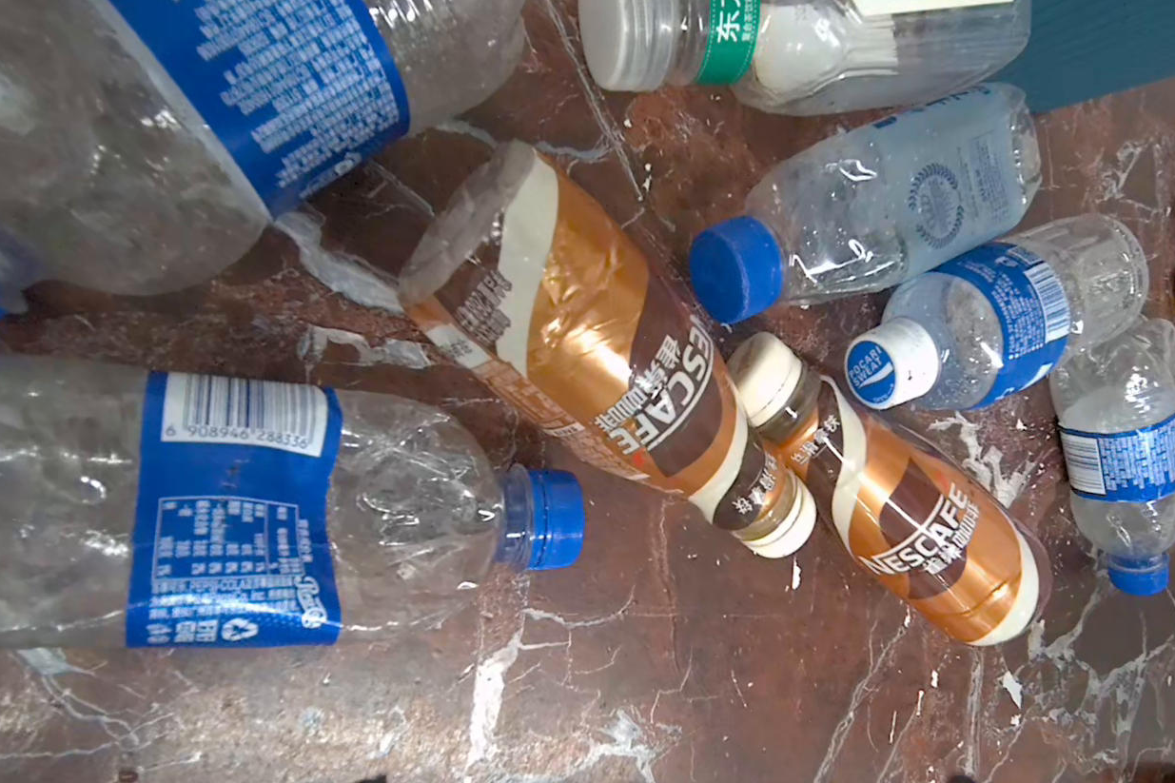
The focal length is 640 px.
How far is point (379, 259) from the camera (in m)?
0.197
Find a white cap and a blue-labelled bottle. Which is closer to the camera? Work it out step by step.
White cap: at (891, 358), depth ≈ 24.7 cm
Blue-labelled bottle: at (149, 85), depth ≈ 12.4 cm
Depths: 12.4 < 24.7
Closer to the camera: blue-labelled bottle
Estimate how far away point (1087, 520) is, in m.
0.382
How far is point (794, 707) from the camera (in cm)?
29.5
